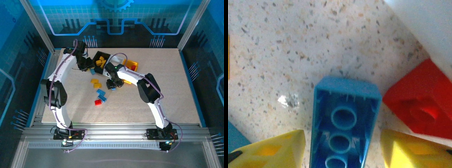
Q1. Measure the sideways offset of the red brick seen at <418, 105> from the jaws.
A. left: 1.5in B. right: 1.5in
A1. B.

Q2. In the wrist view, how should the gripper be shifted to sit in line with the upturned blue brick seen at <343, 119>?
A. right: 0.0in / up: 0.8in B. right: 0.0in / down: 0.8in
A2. A.

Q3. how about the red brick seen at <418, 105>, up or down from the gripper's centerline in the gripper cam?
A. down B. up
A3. B.

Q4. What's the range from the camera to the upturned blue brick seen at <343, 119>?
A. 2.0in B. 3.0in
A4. B.

